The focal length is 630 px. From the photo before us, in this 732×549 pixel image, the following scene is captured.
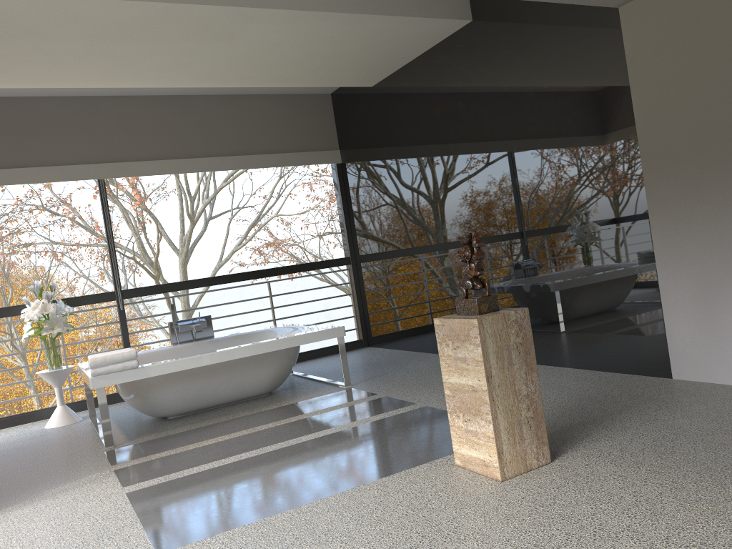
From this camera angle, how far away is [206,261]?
323 inches

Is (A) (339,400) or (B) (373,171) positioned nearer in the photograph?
(A) (339,400)

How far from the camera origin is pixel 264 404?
5.01 m

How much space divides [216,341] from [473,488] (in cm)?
372

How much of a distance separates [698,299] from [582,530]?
6.87 feet

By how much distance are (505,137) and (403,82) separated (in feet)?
5.06

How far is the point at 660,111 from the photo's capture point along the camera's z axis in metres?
3.75

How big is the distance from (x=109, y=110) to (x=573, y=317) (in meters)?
4.77

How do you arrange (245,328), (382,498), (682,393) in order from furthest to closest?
(245,328) → (682,393) → (382,498)

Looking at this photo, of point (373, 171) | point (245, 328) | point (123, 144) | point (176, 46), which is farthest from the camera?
point (245, 328)

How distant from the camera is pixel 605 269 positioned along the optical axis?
4266 millimetres

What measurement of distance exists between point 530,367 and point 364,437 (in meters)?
1.27

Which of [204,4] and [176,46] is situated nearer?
[204,4]

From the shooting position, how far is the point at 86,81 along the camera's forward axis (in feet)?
16.8

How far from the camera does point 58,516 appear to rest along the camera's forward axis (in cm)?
309

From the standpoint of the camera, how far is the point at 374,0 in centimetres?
466

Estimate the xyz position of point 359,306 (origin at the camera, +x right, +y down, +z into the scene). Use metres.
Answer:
(-0.08, 0.45, 7.43)

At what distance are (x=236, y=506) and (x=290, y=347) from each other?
244 centimetres

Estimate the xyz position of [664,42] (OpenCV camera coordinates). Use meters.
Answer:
(1.72, -1.30, 3.66)

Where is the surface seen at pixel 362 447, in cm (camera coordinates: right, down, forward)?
(-2, 98, 347)

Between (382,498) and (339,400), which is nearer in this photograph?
(382,498)

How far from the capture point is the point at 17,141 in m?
5.86

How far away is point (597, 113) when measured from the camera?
414 centimetres
